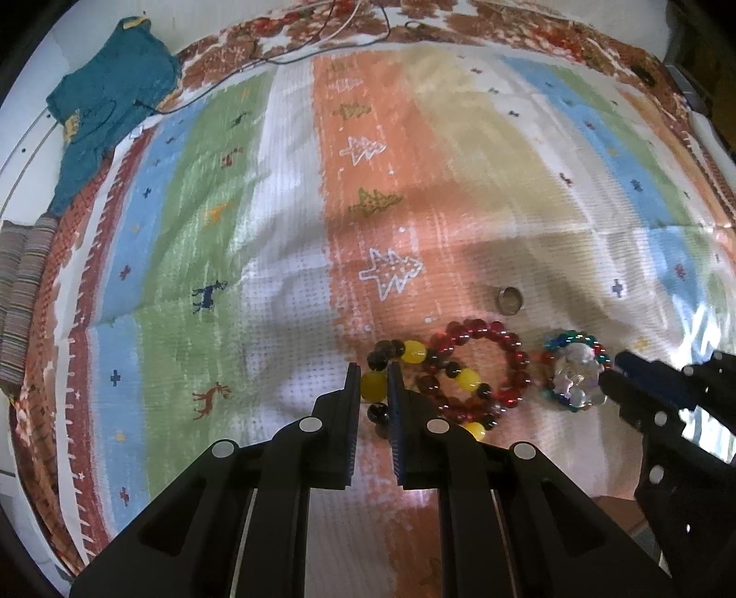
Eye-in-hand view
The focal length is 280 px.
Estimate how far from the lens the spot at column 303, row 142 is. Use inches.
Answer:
I'd estimate 9.5 in.
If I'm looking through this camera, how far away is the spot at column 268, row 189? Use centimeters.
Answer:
Somewhere near 22.3 cm.
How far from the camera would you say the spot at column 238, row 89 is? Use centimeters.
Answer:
Its depth is about 30.9 cm.
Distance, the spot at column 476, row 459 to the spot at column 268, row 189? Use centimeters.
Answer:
About 24.5 cm, straight-line.
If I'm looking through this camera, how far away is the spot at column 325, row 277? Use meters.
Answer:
I'd say 0.189 m.
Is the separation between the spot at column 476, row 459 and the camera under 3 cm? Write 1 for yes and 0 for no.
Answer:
0
